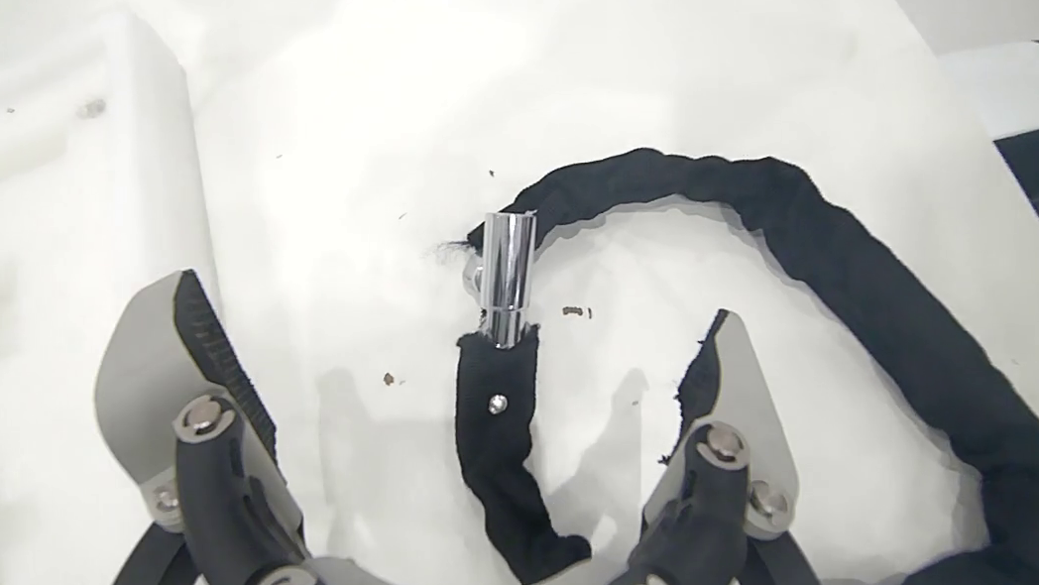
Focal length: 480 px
nearest to cam (the lock at (862, 252)|the foam tray at (18, 173)) = lock
the metal cylinder at (507, 270) width (real) (m) = 0.018
approx. length of the metal cylinder at (507, 270) (m) = 0.048
